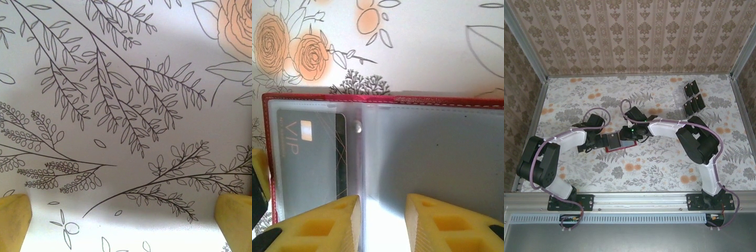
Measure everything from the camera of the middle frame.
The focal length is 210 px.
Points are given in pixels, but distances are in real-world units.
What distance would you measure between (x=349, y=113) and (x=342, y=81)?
0.061 feet

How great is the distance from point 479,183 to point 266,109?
0.13 m

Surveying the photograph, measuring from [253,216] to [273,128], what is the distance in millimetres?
55

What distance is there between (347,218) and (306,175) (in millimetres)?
68

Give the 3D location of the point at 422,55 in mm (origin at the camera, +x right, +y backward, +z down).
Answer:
(19, -86, -30)

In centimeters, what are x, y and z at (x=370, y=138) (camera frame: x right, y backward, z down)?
(-0.4, -10.1, 0.6)

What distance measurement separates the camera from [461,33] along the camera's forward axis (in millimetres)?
77

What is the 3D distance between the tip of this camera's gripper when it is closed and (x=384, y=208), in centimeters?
1.1

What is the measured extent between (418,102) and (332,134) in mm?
52

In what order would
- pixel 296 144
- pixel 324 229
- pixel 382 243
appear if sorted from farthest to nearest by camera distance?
1. pixel 296 144
2. pixel 382 243
3. pixel 324 229

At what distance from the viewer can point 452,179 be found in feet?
0.27

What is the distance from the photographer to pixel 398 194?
0.10 metres

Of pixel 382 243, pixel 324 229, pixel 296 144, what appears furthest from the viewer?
pixel 296 144

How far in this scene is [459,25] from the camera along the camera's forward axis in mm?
77

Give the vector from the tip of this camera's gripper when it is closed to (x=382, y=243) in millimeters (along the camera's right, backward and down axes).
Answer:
(0, -13, 26)

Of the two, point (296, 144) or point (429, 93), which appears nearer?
point (429, 93)

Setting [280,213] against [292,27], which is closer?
[292,27]

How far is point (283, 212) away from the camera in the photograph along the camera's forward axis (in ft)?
0.48

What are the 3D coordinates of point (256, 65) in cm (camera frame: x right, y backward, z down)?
(-8.9, -15.1, -4.4)

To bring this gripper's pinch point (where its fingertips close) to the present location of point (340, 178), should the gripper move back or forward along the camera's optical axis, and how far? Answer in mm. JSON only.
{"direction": "forward", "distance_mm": 21}

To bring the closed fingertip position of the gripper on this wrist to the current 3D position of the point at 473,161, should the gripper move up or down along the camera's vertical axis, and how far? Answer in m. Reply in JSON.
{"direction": "up", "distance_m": 0.022}

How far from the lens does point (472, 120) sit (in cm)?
7.6

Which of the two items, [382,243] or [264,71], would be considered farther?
[264,71]

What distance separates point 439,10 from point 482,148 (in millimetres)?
56

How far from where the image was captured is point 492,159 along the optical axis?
74mm

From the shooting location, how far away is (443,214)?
0.07 metres

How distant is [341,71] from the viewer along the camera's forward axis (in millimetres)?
110
